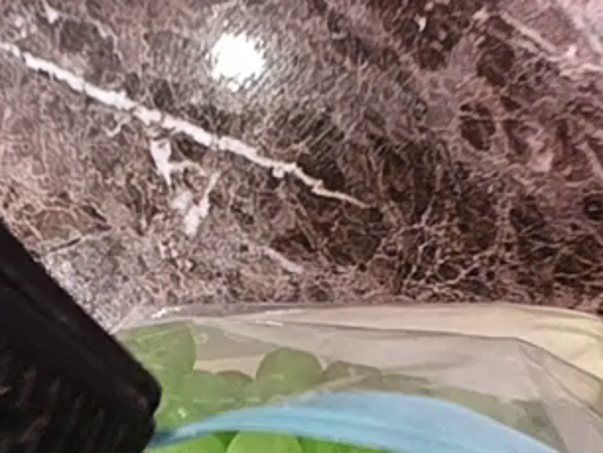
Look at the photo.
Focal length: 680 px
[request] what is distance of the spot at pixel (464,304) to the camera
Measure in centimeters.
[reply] 25.2 cm
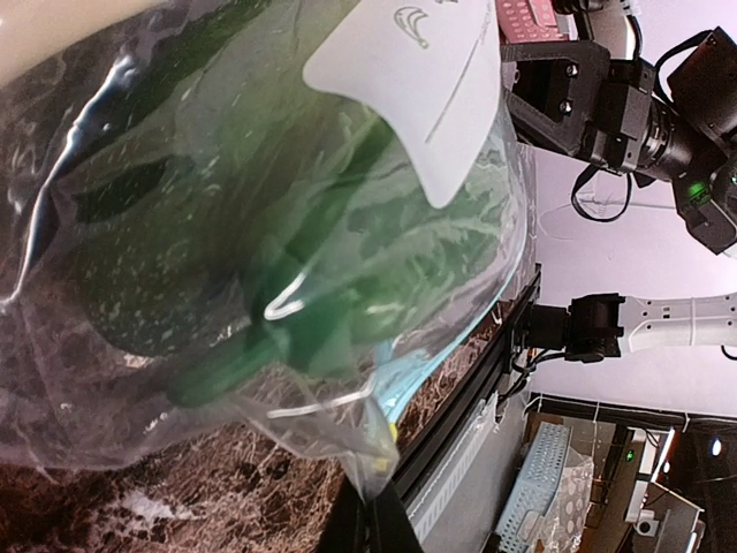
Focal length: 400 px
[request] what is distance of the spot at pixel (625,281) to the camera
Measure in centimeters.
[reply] 62.8 cm
